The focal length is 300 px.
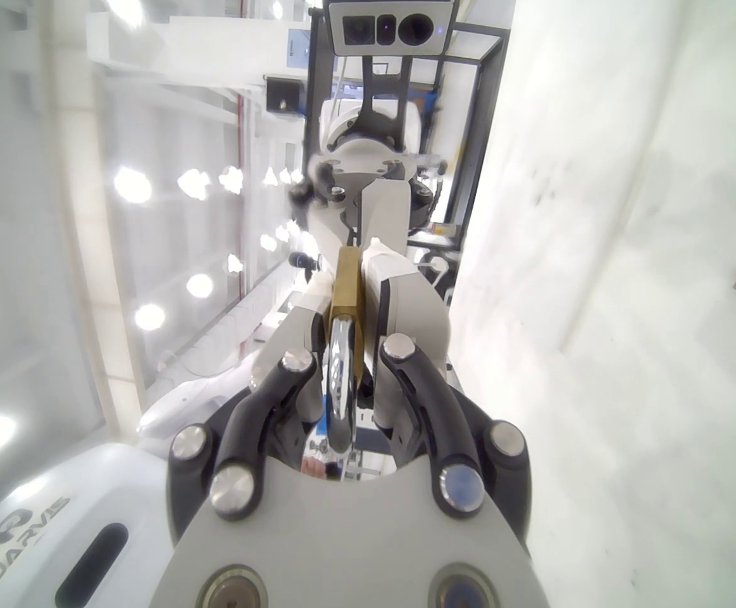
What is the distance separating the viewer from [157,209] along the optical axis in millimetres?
3622

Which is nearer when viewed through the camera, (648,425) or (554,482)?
(648,425)

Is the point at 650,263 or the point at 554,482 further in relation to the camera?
the point at 554,482

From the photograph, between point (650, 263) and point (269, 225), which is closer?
point (650, 263)

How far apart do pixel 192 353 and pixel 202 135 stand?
3.265 meters

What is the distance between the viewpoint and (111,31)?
2.590 meters

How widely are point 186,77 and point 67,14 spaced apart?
121.9 centimetres

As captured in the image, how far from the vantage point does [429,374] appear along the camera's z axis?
0.263 feet

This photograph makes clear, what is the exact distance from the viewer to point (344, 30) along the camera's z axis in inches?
5.58

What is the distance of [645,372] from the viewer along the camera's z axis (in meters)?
0.171

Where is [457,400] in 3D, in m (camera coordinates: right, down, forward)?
(0.023, 0.025, 0.081)

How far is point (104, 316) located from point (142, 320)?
1.726 feet

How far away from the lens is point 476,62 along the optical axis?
1.312 meters

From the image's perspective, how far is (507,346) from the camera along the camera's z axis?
340 mm

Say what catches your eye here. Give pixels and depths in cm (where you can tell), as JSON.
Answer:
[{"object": "padlock", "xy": [343, 283], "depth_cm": 10.5}, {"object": "silver shackle", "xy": [340, 367]}]

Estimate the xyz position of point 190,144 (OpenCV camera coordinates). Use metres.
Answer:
(-2.510, -2.239, 3.928)

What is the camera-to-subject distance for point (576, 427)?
0.222m

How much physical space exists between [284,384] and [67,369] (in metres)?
4.353
